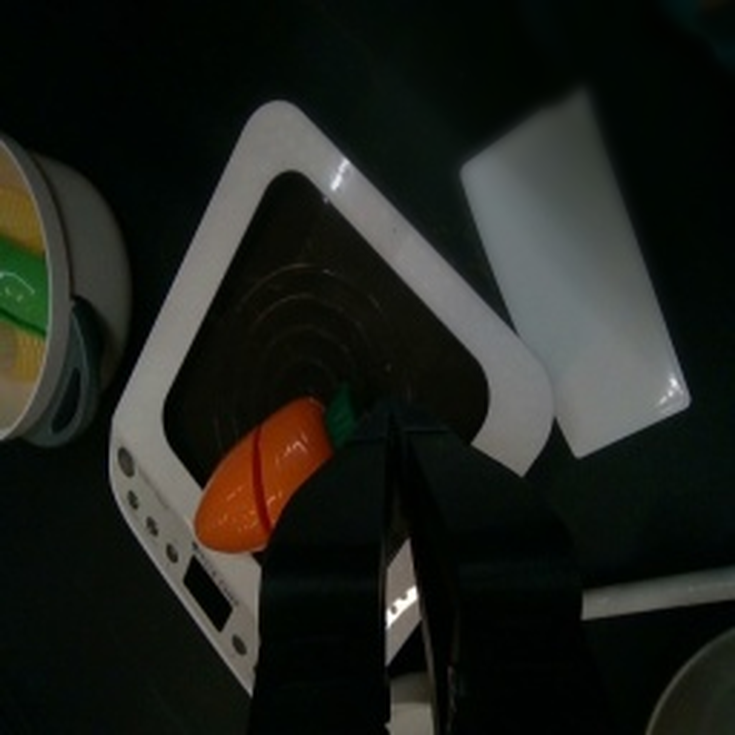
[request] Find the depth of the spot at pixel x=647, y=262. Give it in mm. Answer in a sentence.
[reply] The spot at pixel x=647, y=262 appears at a camera distance of 173 mm.
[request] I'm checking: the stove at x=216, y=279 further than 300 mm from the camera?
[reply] no
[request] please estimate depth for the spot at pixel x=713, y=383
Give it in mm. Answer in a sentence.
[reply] The image puts the spot at pixel x=713, y=383 at a depth of 168 mm.
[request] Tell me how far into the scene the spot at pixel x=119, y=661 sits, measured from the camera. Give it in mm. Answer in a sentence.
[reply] The camera is separated from the spot at pixel x=119, y=661 by 274 mm.
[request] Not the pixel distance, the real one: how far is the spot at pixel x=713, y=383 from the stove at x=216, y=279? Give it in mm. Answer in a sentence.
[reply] The Euclidean distance from the spot at pixel x=713, y=383 to the stove at x=216, y=279 measures 203 mm.
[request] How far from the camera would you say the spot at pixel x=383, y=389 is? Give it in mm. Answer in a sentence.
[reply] The spot at pixel x=383, y=389 lies at roughly 184 mm from the camera.
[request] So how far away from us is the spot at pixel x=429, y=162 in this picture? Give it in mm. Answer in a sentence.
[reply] The spot at pixel x=429, y=162 is at a depth of 198 mm.
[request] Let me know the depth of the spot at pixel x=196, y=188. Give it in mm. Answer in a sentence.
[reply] Seen from the camera, the spot at pixel x=196, y=188 lies at a depth of 239 mm.
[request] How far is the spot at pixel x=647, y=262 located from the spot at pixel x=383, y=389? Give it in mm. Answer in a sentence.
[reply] The spot at pixel x=647, y=262 and the spot at pixel x=383, y=389 are 109 mm apart.
